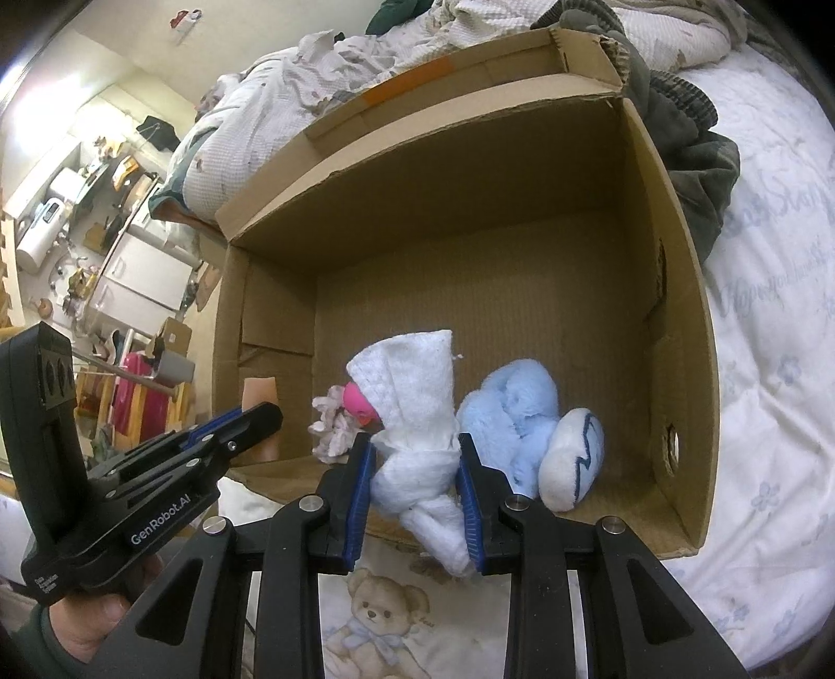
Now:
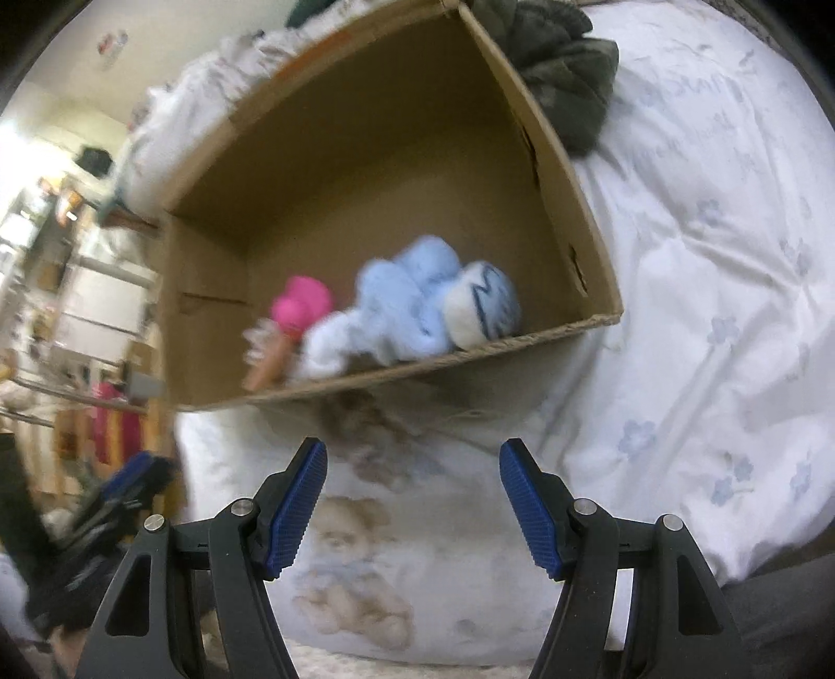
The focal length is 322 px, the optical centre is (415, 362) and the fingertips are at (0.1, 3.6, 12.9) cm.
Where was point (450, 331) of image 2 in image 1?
[542, 495]
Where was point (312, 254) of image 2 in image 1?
[391, 321]
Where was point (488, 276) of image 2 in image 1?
[587, 434]
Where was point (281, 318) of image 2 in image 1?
[354, 401]
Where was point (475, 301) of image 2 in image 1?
[575, 478]
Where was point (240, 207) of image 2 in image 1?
[314, 252]
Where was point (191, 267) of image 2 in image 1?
[253, 312]
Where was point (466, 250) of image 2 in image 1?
[562, 377]
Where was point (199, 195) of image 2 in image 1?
[269, 232]
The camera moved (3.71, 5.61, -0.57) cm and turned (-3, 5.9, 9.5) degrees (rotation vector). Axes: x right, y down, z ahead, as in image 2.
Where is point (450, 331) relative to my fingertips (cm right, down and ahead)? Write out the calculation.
Same point in image 1: (542, 495)
Lens distortion: too large to triangulate
Depth ≈ 14.2 cm
Right of the camera = (x − centre x) × depth ÷ focal length = (450 − 415) × 14.2 ÷ 322 = 1.5 cm
Down from the camera = (y − centre y) × depth ÷ focal length = (331 − 362) × 14.2 ÷ 322 = -1.4 cm
From the fingertips = (right, down, depth) − fingertips = (1.5, -1.4, 14.2) − (0.1, 3.6, 12.9) = (1.4, -5.0, 1.3) cm
Would closing now pinch that exact spot? no
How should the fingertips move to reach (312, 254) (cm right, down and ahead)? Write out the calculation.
Same point in image 1: (391, 321)
Lens distortion: too large to triangulate
Depth ≈ 25.1 cm
Right of the camera ≈ -8.6 cm
Down from the camera ≈ -9.1 cm
From the fingertips = (right, down, depth) − fingertips = (-8.6, -9.1, 25.1) − (0.1, 3.6, 12.9) = (-8.7, -12.7, 12.2) cm
Would closing now pinch that exact spot? no
